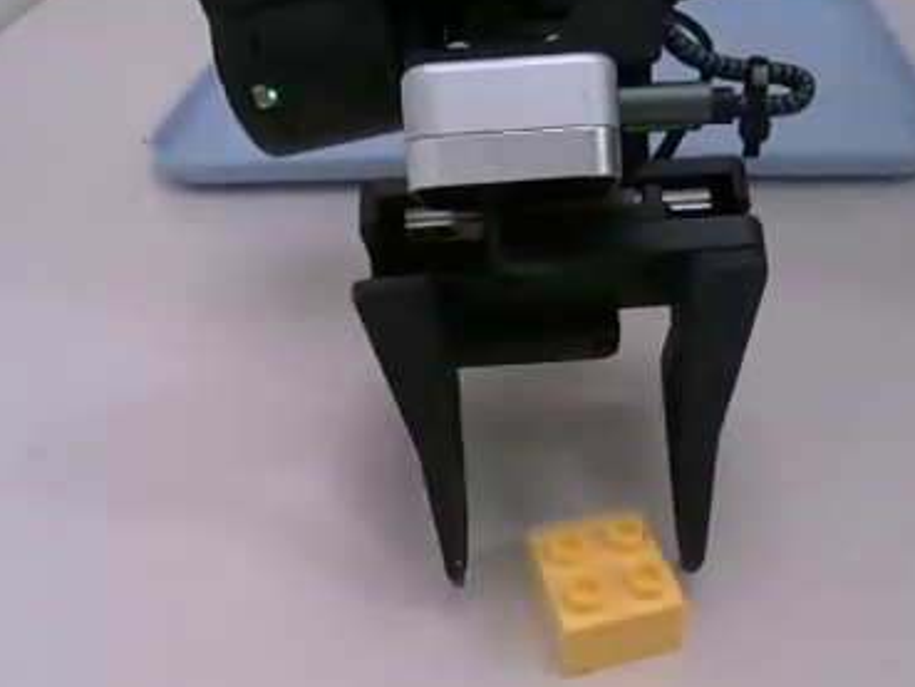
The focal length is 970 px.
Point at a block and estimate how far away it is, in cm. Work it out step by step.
Location: (606, 581)
Endpoints: (592, 520), (627, 662)
Apparent span = √((627 − 592)² + (662 − 520)²) = 146 px
Real span ≈ 3.9 cm
Depth = focal length × real span / apparent span = 970 × 3.9 / 146 = 25.9 cm
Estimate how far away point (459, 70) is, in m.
0.179
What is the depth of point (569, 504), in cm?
29.3
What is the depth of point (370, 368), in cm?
34.6
